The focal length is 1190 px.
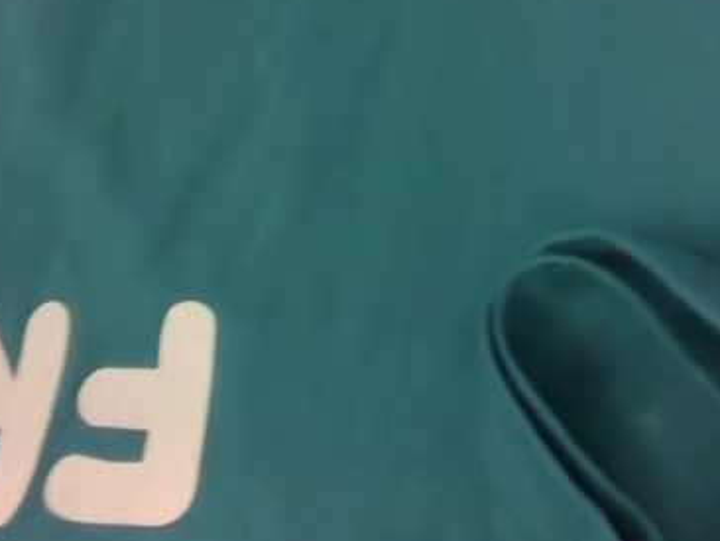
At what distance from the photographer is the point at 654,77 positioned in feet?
0.792

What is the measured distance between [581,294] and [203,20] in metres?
0.113

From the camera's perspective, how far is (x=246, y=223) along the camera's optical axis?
0.853 feet

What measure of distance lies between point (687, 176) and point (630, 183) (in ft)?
0.035

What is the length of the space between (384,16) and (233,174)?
4.9 centimetres

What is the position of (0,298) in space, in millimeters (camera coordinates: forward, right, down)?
(273, -82, 6)

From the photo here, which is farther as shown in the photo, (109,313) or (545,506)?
(109,313)

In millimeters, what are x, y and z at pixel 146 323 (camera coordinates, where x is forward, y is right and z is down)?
(260, -47, 12)

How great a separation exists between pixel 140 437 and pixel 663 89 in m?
0.129

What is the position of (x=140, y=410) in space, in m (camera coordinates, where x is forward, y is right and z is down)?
(0.254, -0.046, 0.030)

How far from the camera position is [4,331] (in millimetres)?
270

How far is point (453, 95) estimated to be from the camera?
0.254 metres

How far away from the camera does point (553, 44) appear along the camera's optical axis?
25.1cm

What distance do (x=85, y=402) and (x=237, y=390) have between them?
1.38 inches

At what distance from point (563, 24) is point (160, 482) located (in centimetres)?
12.7

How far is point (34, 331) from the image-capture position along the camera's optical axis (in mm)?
268

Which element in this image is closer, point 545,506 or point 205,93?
point 545,506

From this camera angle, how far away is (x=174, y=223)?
266 millimetres

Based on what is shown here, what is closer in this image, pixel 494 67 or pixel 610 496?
pixel 610 496

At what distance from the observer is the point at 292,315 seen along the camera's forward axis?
25.0 centimetres

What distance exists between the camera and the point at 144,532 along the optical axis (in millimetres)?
245
